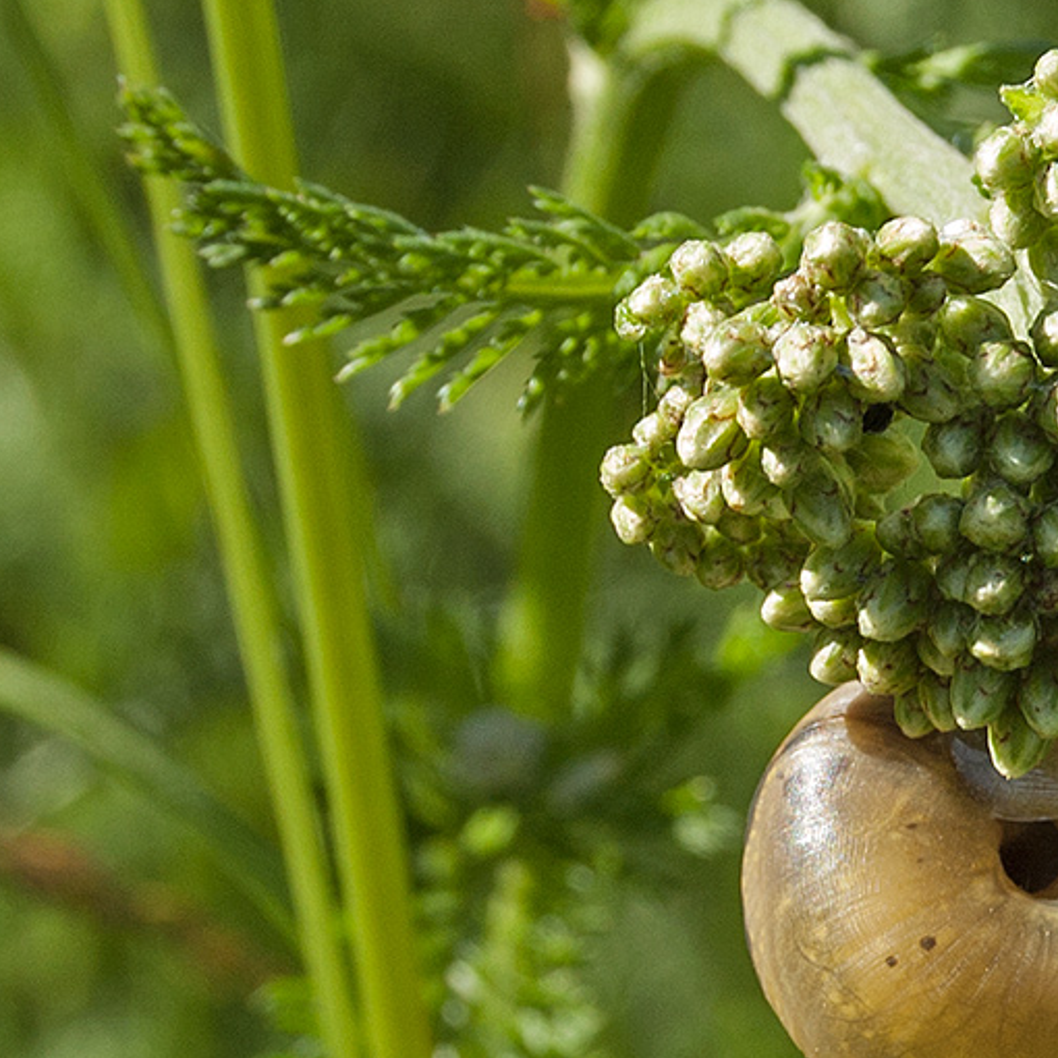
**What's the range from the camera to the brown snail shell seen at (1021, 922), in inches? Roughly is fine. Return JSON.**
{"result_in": 4}

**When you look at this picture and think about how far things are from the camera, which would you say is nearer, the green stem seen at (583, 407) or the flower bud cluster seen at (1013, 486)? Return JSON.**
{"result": "flower bud cluster"}

